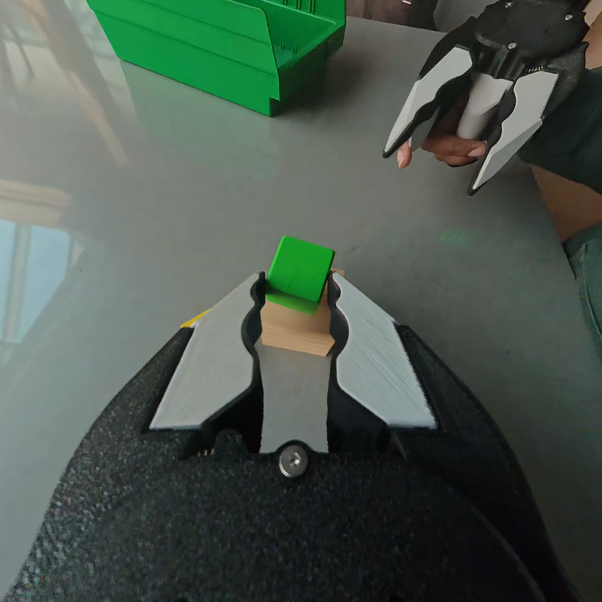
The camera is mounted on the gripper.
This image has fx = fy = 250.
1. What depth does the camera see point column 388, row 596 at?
~1.5 inches.
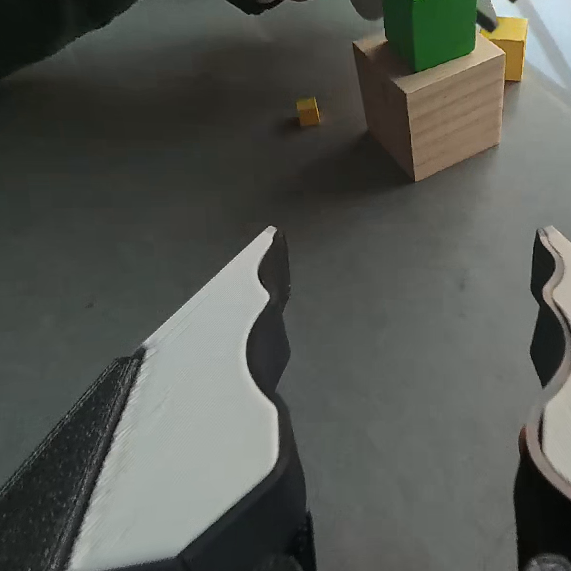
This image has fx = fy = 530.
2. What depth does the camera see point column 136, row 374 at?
~3.8 inches.
